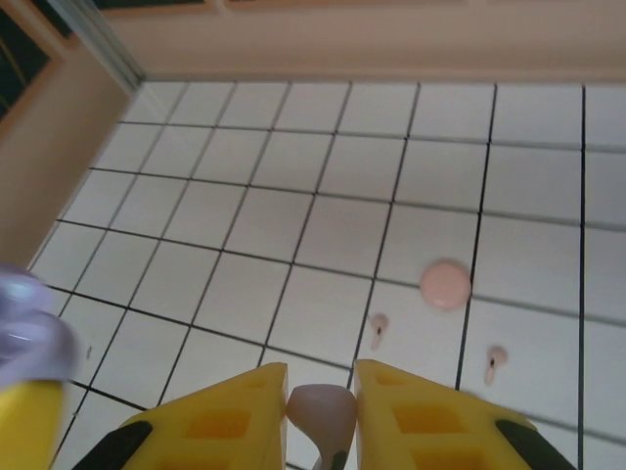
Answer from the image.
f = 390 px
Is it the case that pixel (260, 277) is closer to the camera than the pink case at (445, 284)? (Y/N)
N
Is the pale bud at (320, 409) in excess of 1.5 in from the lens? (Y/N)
Y
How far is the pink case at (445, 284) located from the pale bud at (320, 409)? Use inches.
12.9
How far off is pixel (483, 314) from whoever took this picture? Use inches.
15.1
